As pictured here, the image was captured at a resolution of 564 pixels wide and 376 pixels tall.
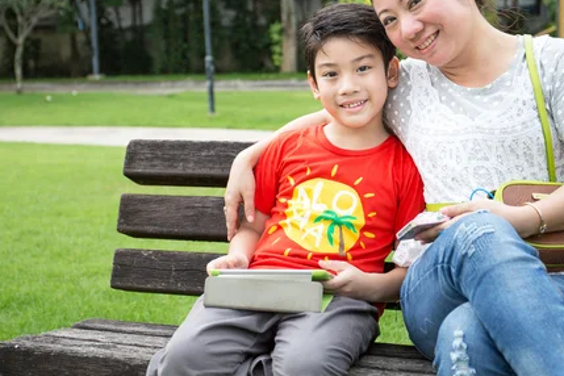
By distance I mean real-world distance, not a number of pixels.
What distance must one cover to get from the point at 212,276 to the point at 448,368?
71cm

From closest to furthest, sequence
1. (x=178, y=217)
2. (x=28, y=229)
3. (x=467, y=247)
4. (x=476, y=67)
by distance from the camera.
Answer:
1. (x=467, y=247)
2. (x=476, y=67)
3. (x=178, y=217)
4. (x=28, y=229)

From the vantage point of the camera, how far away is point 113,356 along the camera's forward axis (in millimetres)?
2538

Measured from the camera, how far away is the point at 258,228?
9.42ft

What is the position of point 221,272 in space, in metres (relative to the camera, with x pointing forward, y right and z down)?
(2.46, -0.16, 0.22)

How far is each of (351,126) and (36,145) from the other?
1107 cm

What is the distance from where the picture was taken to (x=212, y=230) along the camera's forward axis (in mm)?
3148

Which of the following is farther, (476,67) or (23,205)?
(23,205)

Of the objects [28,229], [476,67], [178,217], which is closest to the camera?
[476,67]

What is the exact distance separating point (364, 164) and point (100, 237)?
4.10 metres

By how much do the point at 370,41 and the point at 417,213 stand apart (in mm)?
514

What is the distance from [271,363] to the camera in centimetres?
239

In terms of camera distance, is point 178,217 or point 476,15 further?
point 178,217

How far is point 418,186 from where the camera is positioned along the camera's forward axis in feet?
8.80

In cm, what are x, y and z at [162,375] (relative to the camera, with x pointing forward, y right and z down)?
(235, -30, 47)

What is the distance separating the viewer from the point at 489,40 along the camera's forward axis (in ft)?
8.52

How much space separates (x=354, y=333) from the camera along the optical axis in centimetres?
241

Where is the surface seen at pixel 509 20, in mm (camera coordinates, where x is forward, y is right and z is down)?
(2925, 717, -528)

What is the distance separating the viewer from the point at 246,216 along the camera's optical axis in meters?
2.83

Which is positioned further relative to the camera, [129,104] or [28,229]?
[129,104]

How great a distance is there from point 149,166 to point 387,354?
1115mm

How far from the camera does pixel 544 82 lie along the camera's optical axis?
2.47 meters

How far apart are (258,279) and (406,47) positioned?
0.76 metres
